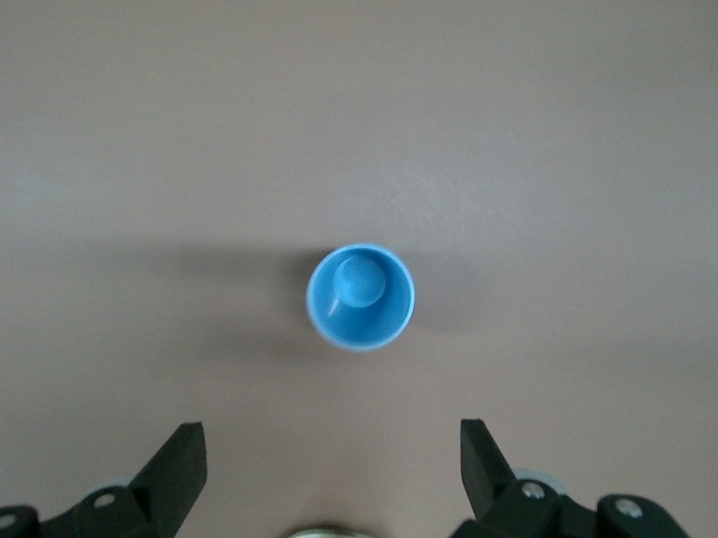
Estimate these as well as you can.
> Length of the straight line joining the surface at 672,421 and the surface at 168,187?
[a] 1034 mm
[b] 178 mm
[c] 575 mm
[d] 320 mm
c
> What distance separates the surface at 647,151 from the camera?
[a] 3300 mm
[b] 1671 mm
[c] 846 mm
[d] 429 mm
d
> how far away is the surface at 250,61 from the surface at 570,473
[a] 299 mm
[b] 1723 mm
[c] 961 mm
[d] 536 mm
d
